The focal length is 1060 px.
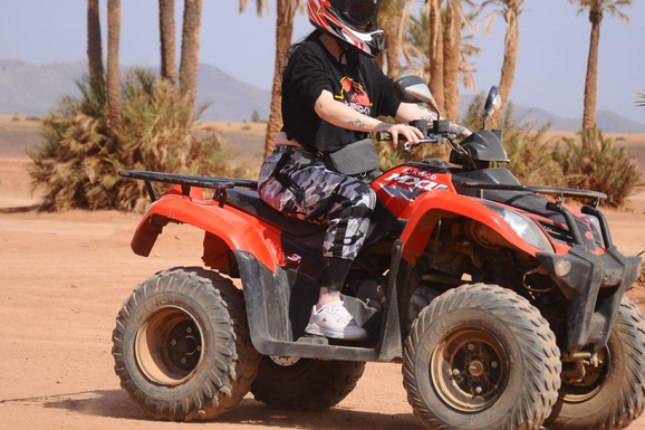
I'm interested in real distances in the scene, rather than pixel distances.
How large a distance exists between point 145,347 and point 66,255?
10.7m

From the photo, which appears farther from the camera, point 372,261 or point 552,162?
point 552,162

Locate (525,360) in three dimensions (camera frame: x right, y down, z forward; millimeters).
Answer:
(1029, 738, 5366)

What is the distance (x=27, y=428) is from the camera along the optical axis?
241 inches

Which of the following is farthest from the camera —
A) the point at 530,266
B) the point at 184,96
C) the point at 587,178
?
the point at 587,178

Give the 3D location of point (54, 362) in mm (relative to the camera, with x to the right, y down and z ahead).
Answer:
(-2206, 1211, 8810)

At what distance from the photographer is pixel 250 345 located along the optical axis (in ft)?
21.2

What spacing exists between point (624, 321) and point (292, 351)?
1.90 m

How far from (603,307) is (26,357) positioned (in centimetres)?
522

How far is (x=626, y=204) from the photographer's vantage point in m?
30.9

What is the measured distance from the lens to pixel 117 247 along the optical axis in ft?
58.5

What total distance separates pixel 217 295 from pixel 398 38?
2154 centimetres

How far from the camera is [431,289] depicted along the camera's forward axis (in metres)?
6.08

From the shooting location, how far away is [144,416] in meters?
6.79

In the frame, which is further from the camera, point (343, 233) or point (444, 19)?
point (444, 19)

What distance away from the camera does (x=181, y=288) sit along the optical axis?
6541 millimetres

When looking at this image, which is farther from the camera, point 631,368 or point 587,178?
point 587,178

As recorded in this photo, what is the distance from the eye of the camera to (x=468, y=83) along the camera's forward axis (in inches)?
1810

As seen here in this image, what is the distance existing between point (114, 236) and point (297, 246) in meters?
13.1

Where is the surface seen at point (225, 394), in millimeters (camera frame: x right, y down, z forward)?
(-575, 1071, 6358)

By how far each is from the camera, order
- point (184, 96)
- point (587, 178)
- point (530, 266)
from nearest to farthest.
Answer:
point (530, 266)
point (184, 96)
point (587, 178)

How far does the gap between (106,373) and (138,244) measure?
5.70 feet

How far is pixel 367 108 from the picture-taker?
6472 mm
